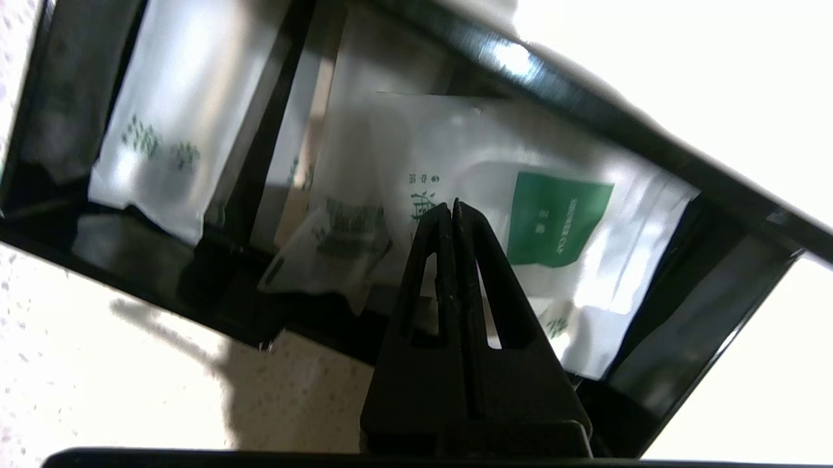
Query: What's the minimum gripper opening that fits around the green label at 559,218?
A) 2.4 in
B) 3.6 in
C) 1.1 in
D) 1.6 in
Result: C
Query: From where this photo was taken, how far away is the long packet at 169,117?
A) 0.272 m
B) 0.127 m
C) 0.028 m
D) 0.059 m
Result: B
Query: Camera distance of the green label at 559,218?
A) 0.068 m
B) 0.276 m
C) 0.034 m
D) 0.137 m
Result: D
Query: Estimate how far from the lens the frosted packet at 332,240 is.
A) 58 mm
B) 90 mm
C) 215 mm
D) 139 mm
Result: D
